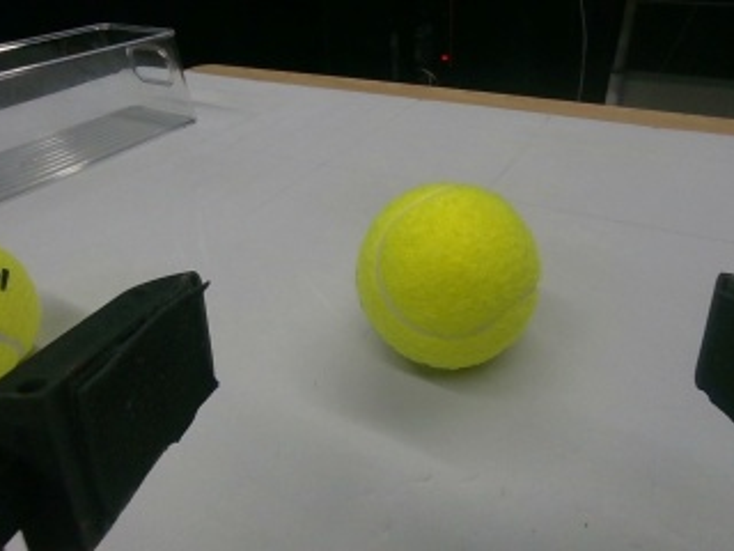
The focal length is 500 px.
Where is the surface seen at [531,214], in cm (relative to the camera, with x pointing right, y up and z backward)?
(9.3, 3.4, -27.5)

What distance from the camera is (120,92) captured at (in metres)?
0.384

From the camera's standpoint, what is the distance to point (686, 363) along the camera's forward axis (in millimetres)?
180

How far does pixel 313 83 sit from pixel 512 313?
428mm

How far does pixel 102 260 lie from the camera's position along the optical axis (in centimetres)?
27.6

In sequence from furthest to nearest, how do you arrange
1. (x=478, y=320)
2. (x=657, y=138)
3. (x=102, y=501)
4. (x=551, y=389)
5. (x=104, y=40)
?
(x=104, y=40), (x=657, y=138), (x=551, y=389), (x=478, y=320), (x=102, y=501)

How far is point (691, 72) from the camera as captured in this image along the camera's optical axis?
1255 millimetres

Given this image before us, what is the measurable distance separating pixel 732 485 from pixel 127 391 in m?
0.168

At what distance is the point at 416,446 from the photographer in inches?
6.50

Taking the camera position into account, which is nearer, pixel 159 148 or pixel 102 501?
pixel 102 501

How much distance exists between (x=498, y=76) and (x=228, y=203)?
5.143 ft

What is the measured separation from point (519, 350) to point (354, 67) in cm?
147.6

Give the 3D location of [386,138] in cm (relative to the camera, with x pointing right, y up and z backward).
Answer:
(1.6, 10.3, -37.8)

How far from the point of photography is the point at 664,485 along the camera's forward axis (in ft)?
0.473

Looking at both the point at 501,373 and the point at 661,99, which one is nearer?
the point at 501,373

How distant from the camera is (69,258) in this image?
280mm

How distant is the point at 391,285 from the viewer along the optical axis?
158mm

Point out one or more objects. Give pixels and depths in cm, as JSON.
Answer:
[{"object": "ball", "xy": [448, 276], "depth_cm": 14.9}]
